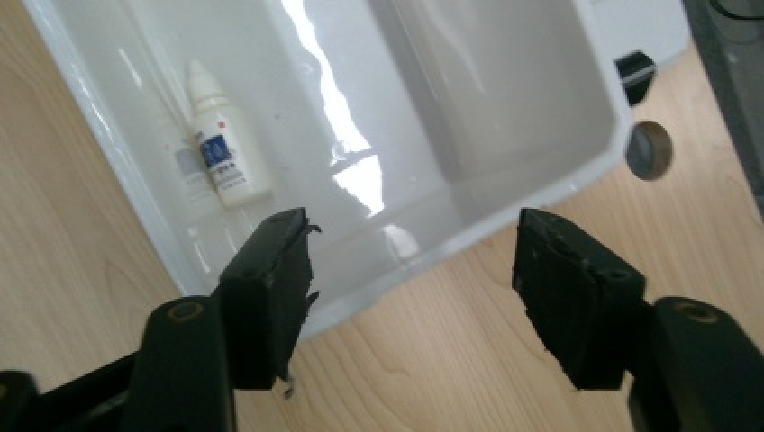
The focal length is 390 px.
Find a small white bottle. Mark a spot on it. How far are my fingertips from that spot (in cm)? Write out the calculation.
Where the fingertips would meet: pixel (412, 238), depth: about 11.2 cm
Small white bottle: pixel (224, 134), depth: about 23.9 cm
Ahead = object depth - fingertip depth = 23.9 - 11.2 = 12.7 cm
Right of the fingertips: about -10.5 cm
Down from the fingertips: about -5.6 cm
Straight-line distance = sqrt(ahead^2 + right^2 + down^2) = sqrt(12.7^2 + (-10.5)^2 + (-5.6)^2) = 17.4 cm
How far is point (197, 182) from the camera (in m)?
0.236
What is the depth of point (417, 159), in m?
0.268
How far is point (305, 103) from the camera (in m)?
0.251
